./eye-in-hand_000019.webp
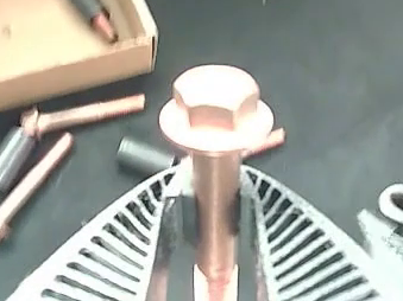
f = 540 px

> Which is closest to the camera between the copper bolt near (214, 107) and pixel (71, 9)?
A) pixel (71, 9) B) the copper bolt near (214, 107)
B
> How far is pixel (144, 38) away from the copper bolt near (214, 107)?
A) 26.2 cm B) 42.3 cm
A
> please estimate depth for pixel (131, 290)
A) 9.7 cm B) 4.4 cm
A
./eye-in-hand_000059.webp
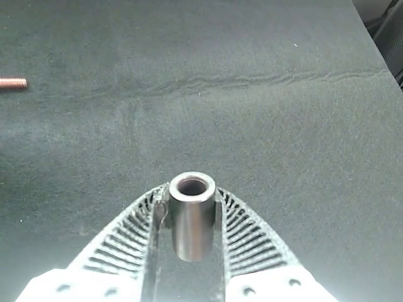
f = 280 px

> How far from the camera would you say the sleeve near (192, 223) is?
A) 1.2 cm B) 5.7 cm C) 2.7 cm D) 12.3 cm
D
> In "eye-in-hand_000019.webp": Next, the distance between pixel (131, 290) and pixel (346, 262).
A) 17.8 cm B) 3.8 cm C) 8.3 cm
B
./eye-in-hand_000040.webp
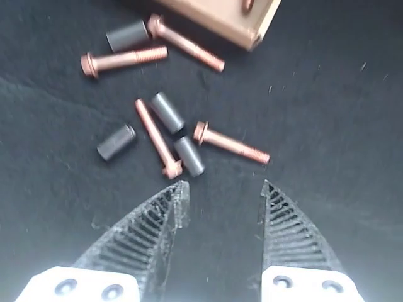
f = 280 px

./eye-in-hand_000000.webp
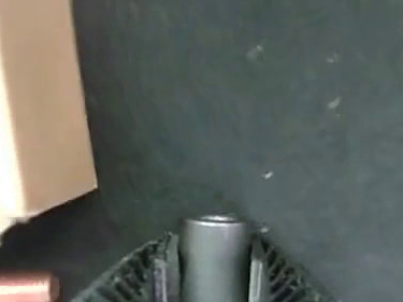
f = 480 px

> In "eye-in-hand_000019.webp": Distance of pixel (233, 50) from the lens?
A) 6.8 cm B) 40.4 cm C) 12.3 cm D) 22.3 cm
B
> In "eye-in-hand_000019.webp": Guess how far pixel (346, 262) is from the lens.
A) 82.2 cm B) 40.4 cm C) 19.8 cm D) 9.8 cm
D
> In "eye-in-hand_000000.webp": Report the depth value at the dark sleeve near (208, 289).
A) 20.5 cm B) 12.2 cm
B
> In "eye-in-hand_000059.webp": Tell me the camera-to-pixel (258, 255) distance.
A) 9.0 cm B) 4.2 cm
A
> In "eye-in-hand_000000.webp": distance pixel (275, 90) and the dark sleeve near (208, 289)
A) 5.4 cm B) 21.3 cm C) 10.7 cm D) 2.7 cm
A
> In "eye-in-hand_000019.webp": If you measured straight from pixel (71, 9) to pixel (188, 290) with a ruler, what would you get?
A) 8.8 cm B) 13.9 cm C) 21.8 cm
C
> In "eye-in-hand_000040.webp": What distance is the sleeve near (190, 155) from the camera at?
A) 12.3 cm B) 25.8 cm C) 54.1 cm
B
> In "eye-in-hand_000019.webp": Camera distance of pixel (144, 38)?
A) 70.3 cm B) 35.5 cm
B
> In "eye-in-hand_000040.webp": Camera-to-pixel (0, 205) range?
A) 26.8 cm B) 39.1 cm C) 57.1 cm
A
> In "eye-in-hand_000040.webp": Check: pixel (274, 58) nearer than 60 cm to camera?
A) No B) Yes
B
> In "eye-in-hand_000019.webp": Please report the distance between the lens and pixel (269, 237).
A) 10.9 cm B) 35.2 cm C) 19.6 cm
A
